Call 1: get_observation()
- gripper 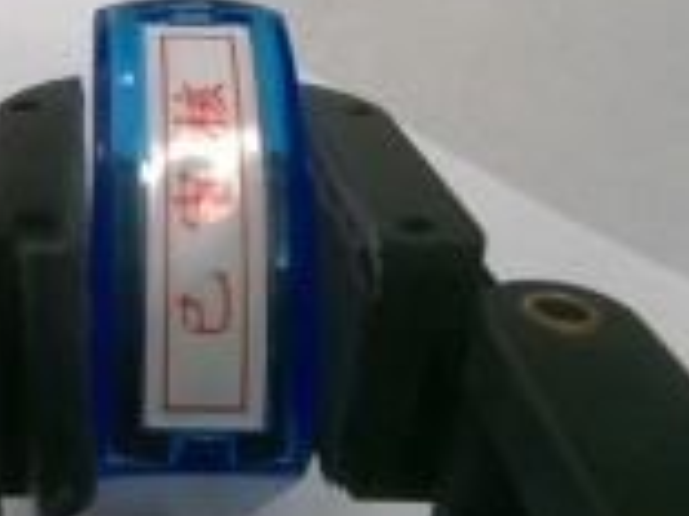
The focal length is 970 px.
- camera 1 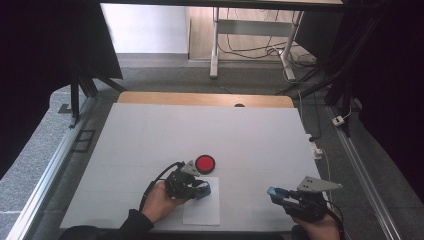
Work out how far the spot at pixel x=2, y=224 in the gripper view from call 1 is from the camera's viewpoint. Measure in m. 0.080
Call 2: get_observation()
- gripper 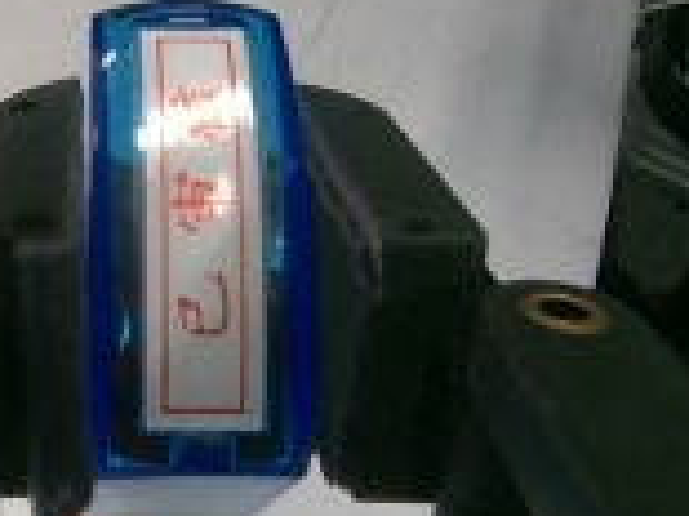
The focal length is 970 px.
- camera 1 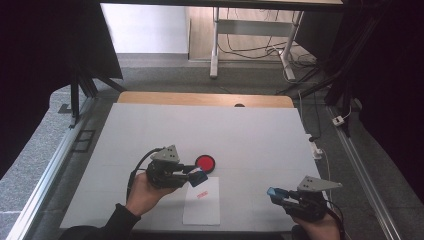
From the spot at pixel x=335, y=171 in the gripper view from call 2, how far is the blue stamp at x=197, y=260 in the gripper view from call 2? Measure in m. 0.016
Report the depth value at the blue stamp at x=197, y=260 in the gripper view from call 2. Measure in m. 0.095
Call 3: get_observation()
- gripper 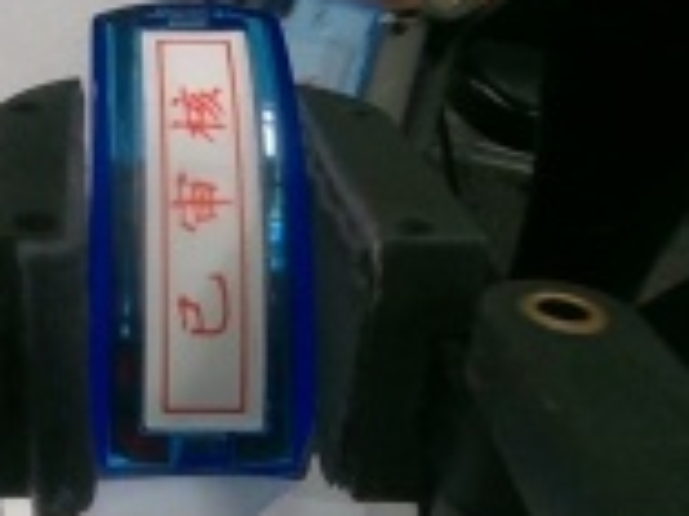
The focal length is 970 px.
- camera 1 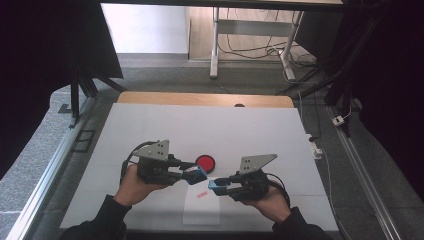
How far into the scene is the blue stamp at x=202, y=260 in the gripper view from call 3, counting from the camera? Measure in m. 0.095
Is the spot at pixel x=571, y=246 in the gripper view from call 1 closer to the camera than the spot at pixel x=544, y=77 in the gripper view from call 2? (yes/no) Yes
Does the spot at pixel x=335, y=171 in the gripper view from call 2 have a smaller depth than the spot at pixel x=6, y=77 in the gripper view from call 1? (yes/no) Yes
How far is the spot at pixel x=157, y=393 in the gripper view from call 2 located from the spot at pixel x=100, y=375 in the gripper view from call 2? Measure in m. 0.006
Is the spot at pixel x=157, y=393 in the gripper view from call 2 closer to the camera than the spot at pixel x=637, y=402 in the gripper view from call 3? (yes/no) No
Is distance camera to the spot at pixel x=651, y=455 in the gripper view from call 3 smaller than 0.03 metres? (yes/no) No
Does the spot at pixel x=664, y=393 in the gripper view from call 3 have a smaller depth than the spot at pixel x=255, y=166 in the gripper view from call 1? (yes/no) Yes
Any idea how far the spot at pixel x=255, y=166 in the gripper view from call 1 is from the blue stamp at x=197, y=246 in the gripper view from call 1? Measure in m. 0.010
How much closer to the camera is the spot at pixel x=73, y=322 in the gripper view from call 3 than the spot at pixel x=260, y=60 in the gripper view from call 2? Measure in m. 0.021
